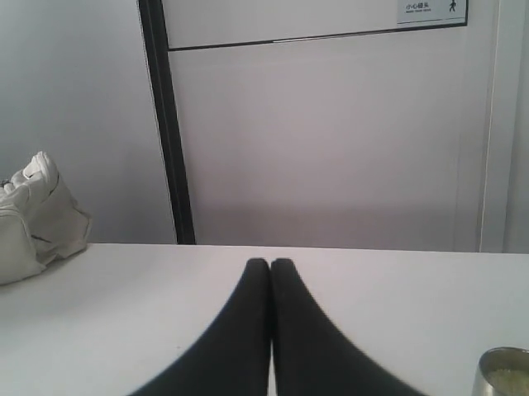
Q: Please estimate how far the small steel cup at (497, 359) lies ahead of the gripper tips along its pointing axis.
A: 18.2 centimetres.
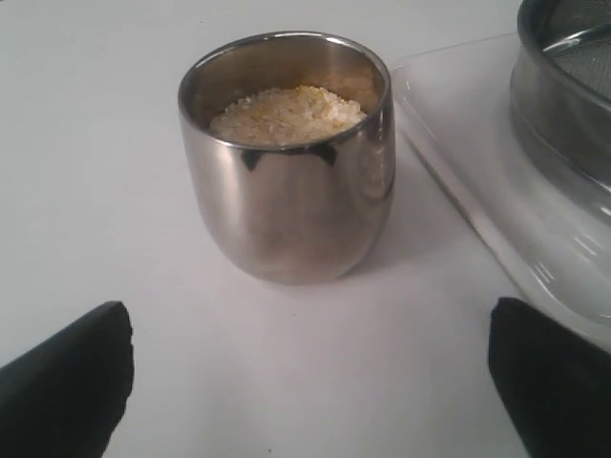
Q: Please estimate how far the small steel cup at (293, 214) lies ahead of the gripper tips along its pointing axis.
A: 3.5 centimetres.
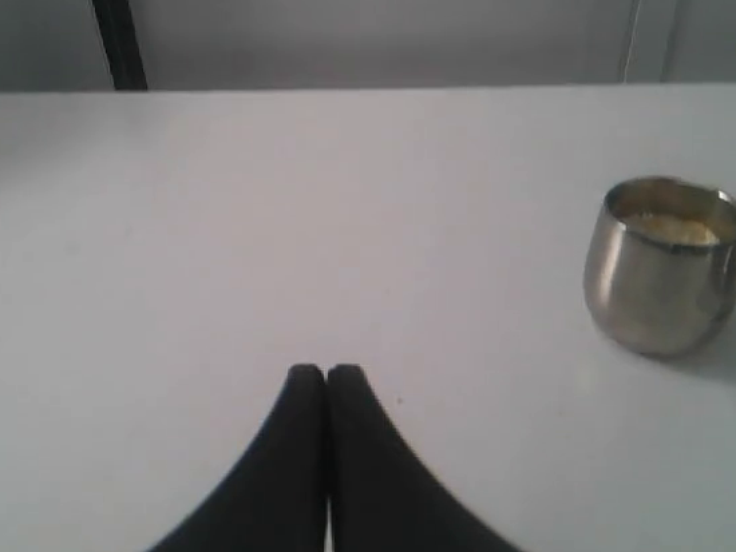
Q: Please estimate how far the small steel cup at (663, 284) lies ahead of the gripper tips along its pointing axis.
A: 19.1 centimetres.
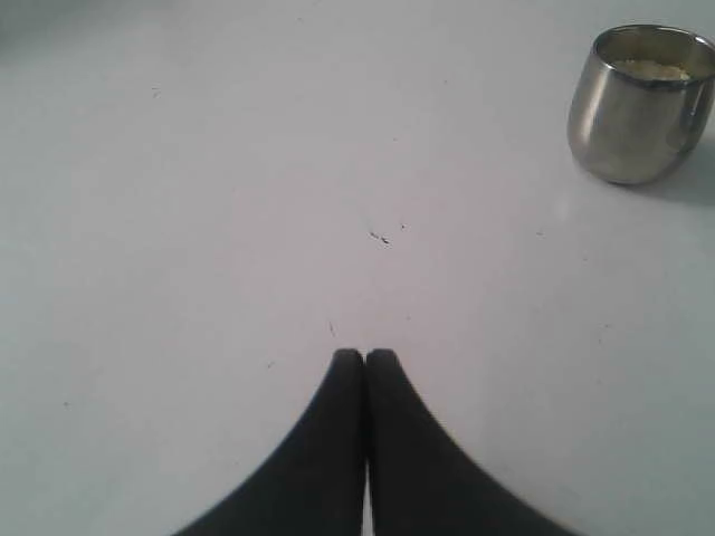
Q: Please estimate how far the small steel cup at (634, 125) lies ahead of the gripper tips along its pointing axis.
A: 20.2 centimetres.
